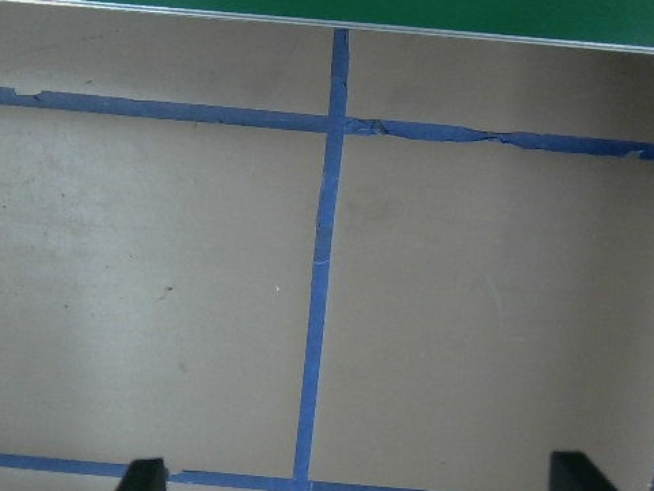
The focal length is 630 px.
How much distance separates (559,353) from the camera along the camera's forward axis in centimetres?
41.2

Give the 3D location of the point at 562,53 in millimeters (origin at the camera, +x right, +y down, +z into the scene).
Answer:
(138, -113, 372)

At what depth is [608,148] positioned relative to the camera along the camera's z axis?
0.384 m

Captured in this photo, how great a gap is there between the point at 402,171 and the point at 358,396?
0.151m

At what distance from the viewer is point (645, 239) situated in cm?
39.7

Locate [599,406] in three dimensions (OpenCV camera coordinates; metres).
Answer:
(0.180, 0.106, 0.420)

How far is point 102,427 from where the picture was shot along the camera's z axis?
41.8 cm

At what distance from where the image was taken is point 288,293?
0.400 meters

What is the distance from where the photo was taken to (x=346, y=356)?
0.410 m

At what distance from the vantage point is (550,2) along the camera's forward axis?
11.73 inches

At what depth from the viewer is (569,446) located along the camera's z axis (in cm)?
42.6

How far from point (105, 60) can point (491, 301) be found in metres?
0.280

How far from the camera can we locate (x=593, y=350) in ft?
1.350

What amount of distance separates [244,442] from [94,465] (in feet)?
0.343

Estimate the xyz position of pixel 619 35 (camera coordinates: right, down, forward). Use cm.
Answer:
(13.9, -10.0, 30.1)

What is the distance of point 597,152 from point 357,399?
0.709 ft

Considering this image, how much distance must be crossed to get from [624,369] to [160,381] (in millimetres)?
304

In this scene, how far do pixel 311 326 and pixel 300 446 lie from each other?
8.6 centimetres
